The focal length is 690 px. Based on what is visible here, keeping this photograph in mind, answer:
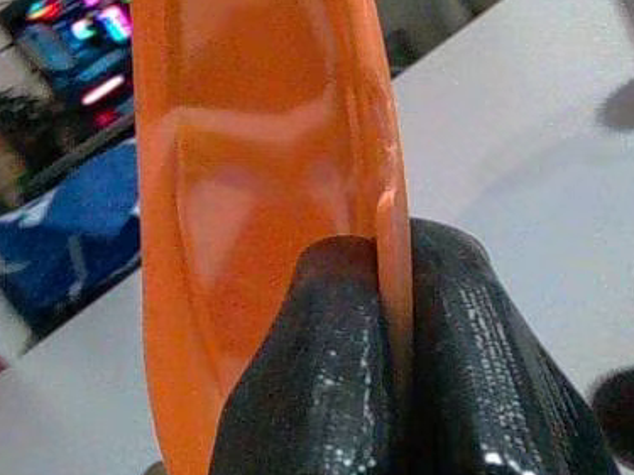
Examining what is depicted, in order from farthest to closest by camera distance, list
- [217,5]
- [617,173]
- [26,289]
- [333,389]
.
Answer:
[26,289], [617,173], [217,5], [333,389]

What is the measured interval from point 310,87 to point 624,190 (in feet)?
0.96

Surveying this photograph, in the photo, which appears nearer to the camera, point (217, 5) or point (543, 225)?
point (217, 5)

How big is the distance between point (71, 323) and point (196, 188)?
2.045 ft

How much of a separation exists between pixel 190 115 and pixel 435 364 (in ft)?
0.47

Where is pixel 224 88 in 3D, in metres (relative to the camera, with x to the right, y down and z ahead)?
(-0.024, -0.039, 0.179)

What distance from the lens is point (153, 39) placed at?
0.642ft

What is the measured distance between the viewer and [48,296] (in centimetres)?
84.6

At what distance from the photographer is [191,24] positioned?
0.592 ft

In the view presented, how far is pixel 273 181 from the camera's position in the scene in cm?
16.8

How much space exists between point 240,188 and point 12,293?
751 millimetres

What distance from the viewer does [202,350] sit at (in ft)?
0.62

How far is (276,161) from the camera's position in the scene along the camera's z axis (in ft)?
0.54

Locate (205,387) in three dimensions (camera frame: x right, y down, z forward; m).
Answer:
(-0.029, 0.039, 0.184)

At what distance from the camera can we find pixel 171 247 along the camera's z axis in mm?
202

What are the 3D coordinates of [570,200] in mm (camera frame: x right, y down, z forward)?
(150, -22, 404)

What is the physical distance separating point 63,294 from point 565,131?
62.6 centimetres

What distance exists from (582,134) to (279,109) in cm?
35.1

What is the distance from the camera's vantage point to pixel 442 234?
0.08 m

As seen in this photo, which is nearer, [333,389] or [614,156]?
[333,389]

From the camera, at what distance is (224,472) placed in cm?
6.2

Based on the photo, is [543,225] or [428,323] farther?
[543,225]

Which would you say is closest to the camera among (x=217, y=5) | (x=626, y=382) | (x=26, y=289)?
(x=626, y=382)
